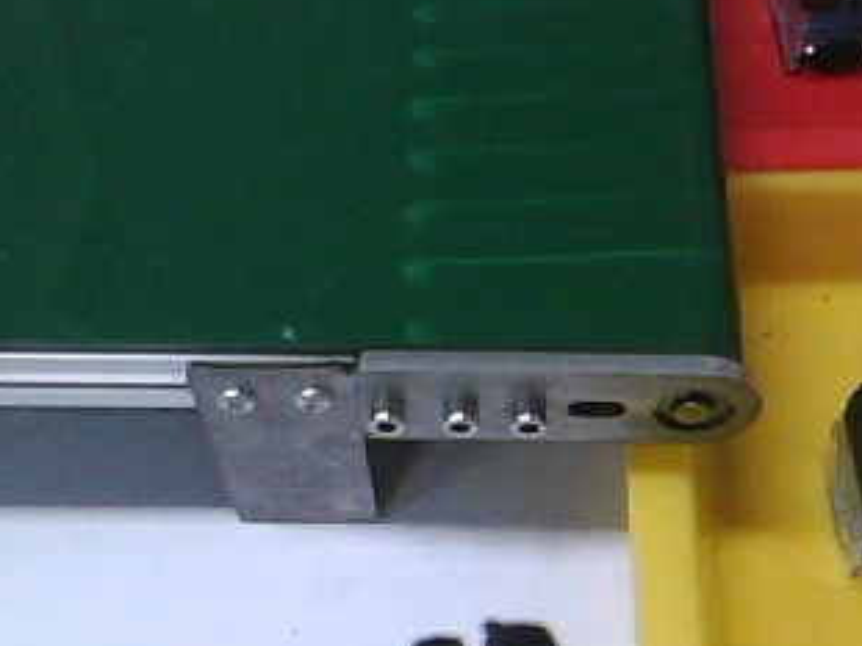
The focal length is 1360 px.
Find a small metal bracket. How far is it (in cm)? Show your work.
Location: (278, 420)
Opposite edges: (212, 442), (364, 442)
Span in pixels = 364 − 212 = 152 px
Actual span ≈ 3.3 cm
Depth = focal length × actual span / span in pixels = 1360 × 3.3 / 152 = 29.5 cm
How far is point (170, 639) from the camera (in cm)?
31.5
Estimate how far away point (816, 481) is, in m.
0.33
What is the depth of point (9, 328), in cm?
27.3
